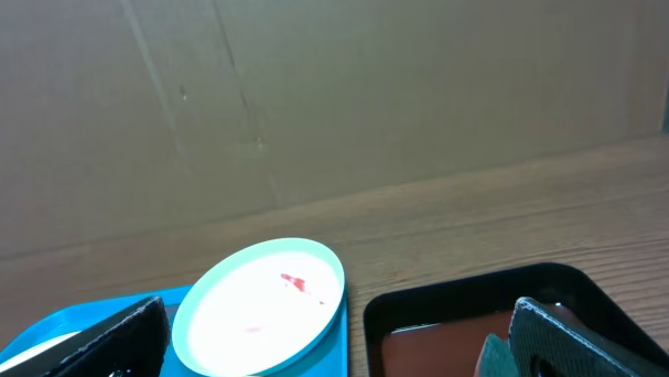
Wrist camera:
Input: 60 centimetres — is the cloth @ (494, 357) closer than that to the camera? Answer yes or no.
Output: yes
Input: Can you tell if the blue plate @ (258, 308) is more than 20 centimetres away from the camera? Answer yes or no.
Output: yes
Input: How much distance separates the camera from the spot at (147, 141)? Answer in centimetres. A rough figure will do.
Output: 63 centimetres
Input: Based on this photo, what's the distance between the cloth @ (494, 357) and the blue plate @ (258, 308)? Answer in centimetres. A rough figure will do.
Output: 24 centimetres
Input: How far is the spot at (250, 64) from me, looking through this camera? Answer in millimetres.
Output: 576 millimetres
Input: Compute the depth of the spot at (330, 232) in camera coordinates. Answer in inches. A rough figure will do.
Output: 21 inches
